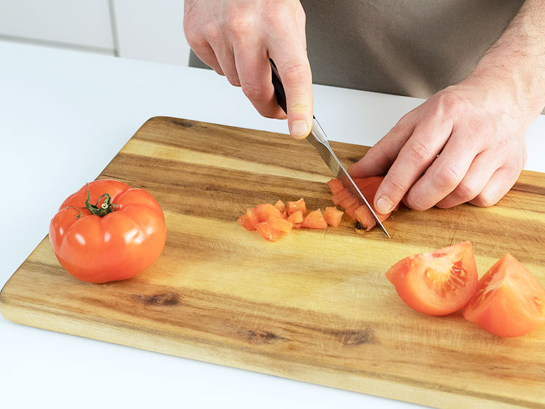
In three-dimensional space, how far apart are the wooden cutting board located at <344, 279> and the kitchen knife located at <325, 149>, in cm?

approximately 12.2 centimeters

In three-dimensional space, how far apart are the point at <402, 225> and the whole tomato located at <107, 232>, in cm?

approximately 23.8 centimeters

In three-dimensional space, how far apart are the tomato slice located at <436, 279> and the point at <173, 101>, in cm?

approximately 41.4 centimeters

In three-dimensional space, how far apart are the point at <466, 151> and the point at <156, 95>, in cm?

approximately 36.4 centimeters

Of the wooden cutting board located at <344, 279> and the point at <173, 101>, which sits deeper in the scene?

the point at <173, 101>

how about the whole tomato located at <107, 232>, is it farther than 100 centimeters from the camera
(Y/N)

N

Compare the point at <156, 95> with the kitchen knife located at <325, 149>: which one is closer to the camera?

the kitchen knife located at <325, 149>

